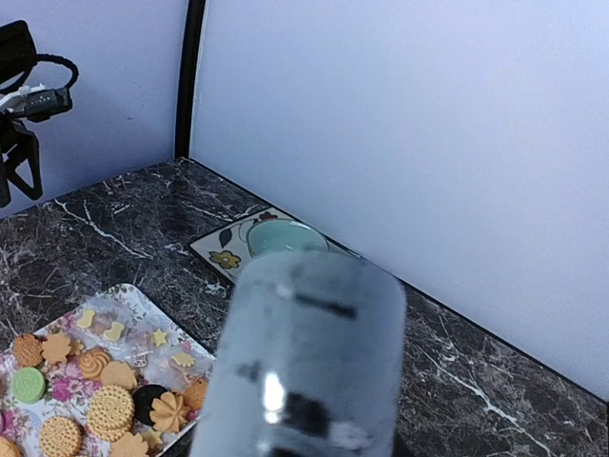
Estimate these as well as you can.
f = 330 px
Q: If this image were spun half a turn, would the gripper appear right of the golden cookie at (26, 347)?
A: no
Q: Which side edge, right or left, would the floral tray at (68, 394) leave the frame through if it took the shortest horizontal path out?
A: left
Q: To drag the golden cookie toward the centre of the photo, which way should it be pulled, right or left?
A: right
